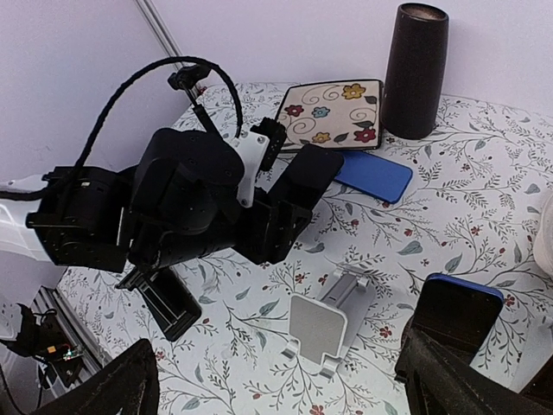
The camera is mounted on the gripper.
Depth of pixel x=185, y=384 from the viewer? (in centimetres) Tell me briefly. Depth: 34.4 centimetres.
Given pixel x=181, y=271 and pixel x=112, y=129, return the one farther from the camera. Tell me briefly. That's pixel x=112, y=129.
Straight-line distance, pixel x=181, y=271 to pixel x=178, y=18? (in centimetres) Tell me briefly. Around 63.9 centimetres, point to point.
